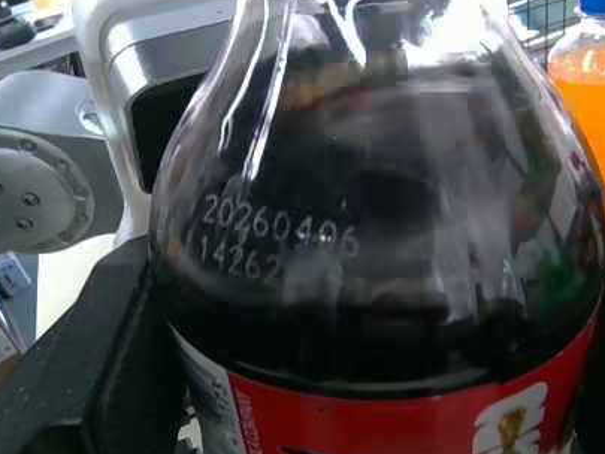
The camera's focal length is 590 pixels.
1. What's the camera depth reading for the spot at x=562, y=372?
6.4 cm
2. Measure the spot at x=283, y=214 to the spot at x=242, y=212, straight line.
0.5 cm
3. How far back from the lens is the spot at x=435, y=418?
6.0 cm
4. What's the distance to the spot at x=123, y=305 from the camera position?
7.0 cm
